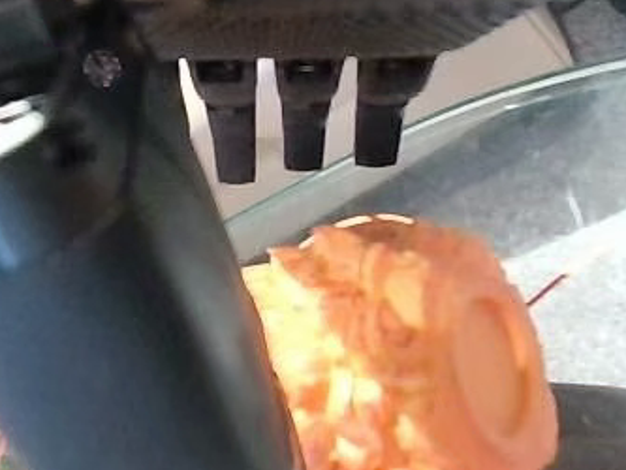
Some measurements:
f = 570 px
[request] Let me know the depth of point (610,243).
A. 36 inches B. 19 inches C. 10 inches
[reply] C. 10 inches
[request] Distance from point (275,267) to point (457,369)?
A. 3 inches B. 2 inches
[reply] B. 2 inches
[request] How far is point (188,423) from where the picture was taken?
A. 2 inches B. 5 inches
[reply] A. 2 inches
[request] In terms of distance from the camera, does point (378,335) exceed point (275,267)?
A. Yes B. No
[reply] B. No
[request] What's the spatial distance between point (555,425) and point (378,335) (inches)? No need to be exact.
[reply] 2 inches
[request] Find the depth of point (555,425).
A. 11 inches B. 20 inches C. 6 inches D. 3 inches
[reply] C. 6 inches
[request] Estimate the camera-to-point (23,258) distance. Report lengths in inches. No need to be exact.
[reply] 2 inches
